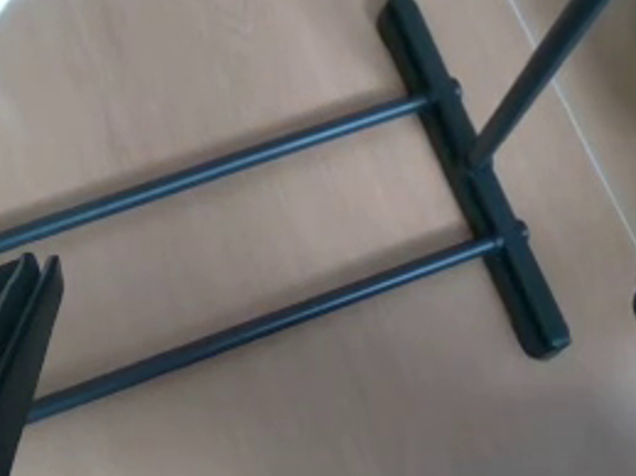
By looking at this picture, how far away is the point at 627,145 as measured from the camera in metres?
0.863

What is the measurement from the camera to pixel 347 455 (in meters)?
0.731

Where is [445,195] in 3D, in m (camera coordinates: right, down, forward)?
(0.129, -0.042, 0.825)

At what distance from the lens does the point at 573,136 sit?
2.822 feet

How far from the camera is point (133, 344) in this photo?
0.745m

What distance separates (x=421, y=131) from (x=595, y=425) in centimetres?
34.1

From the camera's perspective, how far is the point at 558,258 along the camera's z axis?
0.814 m

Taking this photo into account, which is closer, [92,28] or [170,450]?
[170,450]

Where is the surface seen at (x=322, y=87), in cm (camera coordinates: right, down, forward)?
(0.5, -15.5, 85.1)

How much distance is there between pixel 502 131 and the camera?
721mm

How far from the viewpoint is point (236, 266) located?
2.559 ft

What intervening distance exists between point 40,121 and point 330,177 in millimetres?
297

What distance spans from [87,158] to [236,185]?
0.152 m

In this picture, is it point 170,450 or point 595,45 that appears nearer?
point 170,450

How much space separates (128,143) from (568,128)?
45.6cm

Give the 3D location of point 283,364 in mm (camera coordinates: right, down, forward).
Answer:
(-33, 121, 753)

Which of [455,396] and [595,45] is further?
[595,45]

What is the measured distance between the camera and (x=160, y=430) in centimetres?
72.1

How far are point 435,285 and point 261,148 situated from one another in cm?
22.0

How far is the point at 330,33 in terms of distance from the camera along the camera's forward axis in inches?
34.38

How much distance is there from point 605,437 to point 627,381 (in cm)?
6.1
